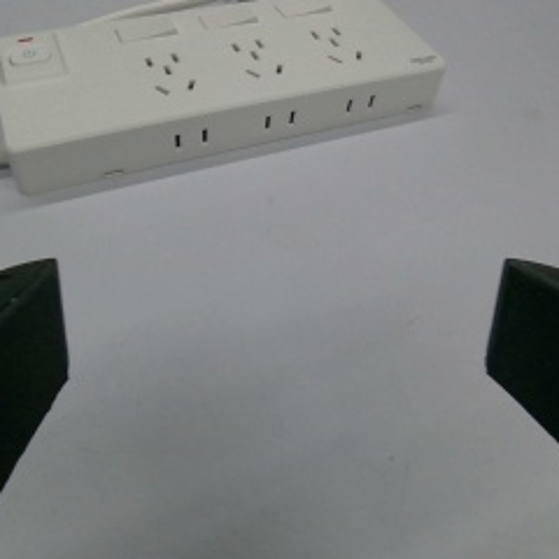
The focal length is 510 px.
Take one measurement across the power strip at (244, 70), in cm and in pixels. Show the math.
True size ≈ 20.8 cm
Edge pixels: (1, 119), (416, 36)
Size in pixels = √((416 − 1)² + (119 − 36)²) = 423 px
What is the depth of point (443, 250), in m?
0.21
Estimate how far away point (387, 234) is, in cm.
21.6
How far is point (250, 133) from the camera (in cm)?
23.5
